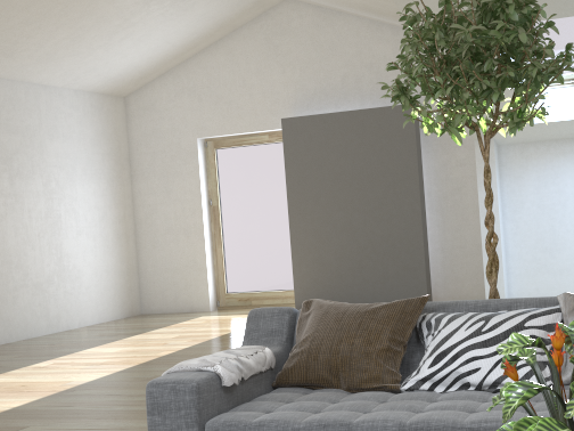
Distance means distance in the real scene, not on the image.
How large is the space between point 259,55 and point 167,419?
9257 millimetres

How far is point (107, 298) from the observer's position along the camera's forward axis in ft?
40.4

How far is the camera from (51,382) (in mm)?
7425

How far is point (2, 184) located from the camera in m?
10.7

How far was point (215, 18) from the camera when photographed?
1176 centimetres

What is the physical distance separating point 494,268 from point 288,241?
8.24m

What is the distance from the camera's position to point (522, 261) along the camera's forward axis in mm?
10211

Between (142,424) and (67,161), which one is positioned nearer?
(142,424)

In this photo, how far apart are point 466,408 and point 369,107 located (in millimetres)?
8761

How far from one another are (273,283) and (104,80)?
125 inches

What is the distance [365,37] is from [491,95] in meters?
7.94

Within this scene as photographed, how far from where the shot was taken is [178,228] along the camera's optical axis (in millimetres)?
12755

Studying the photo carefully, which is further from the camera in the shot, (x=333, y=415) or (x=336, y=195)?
(x=336, y=195)

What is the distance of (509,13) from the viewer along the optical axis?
3836 mm

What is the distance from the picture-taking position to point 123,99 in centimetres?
1297

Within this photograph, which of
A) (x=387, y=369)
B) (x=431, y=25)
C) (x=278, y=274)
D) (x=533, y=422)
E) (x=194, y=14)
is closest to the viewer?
(x=533, y=422)

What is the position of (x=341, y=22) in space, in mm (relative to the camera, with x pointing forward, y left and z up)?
(11826, -635, 2253)

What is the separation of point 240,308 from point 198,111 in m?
2.50

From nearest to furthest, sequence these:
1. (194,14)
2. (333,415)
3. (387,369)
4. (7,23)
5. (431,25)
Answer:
(333,415) < (387,369) < (431,25) < (7,23) < (194,14)

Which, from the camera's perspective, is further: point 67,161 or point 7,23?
point 67,161

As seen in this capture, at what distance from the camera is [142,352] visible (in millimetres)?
8802

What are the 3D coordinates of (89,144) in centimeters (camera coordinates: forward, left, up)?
(1222, 235, 85)

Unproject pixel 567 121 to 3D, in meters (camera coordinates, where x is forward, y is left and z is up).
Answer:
(9.64, -2.71, 0.91)
